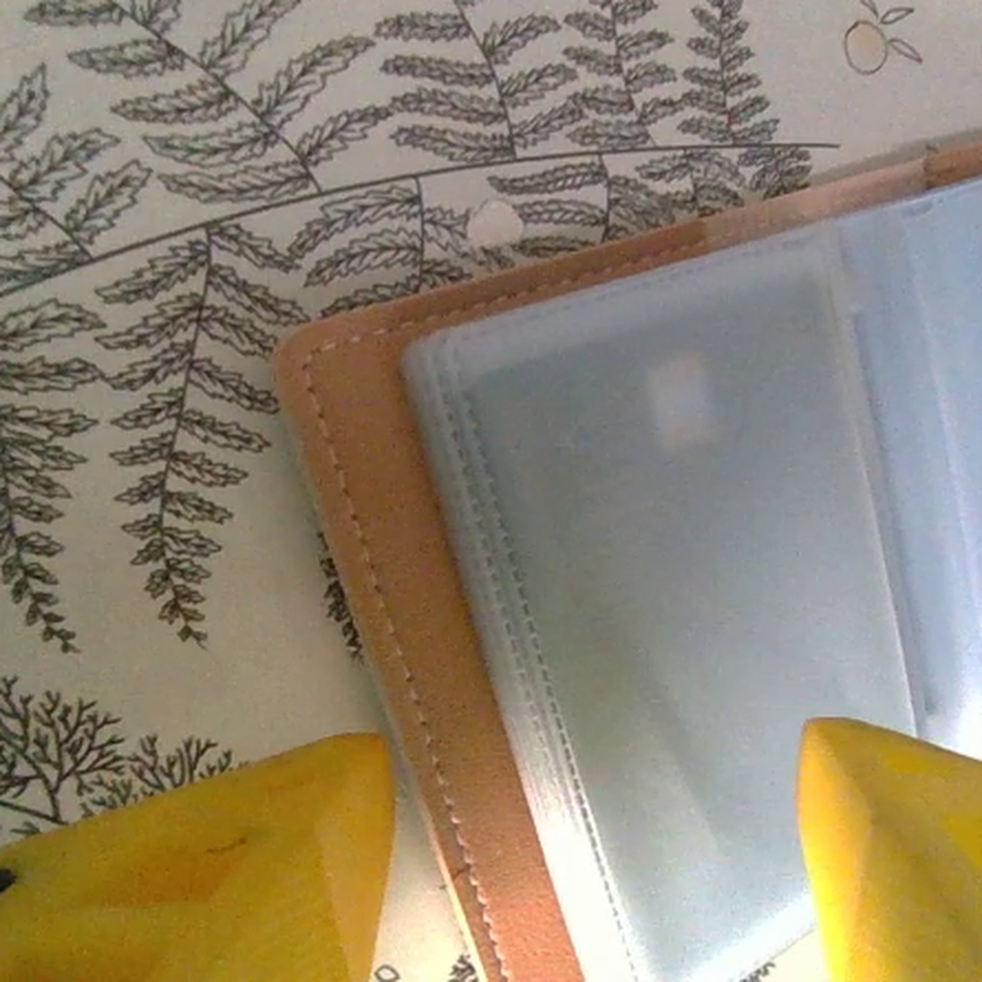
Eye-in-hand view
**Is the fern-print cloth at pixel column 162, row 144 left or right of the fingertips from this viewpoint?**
Left.

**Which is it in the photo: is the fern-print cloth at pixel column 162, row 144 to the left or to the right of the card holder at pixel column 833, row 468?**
Left.

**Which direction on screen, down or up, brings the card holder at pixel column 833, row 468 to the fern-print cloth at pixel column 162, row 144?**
Up.

